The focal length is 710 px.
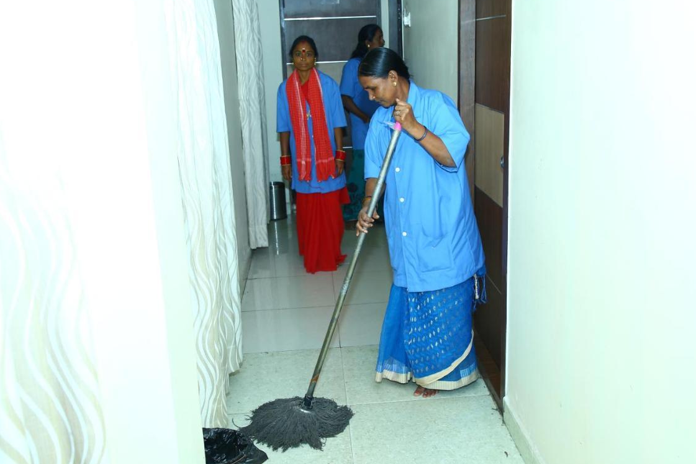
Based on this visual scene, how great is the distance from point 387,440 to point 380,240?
2.87m

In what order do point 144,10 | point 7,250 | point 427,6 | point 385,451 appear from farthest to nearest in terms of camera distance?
point 427,6
point 385,451
point 144,10
point 7,250

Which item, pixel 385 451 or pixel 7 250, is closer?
pixel 7 250

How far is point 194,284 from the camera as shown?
7.88ft

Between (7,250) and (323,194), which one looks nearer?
(7,250)

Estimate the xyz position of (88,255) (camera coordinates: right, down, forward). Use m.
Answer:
(-0.48, 0.04, 1.33)

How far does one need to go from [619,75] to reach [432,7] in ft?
8.50

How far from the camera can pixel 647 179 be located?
4.64 ft

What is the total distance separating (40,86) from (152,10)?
28cm

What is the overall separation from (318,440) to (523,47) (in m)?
1.56

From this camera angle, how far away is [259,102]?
539 cm

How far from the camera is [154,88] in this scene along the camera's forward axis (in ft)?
4.58

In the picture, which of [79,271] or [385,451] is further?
[385,451]

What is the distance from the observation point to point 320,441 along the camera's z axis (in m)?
2.64

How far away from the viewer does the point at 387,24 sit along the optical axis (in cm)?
644

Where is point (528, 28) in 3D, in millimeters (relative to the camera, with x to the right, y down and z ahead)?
(559, -630, 2186)

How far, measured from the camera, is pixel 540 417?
227 cm

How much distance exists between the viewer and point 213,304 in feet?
8.36

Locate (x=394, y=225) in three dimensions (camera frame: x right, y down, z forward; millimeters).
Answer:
(191, -25, 2900)

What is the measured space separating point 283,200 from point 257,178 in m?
1.11

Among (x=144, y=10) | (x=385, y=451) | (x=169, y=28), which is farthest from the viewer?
(x=385, y=451)

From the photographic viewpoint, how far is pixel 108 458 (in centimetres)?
142

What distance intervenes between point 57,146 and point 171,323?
1.31 ft
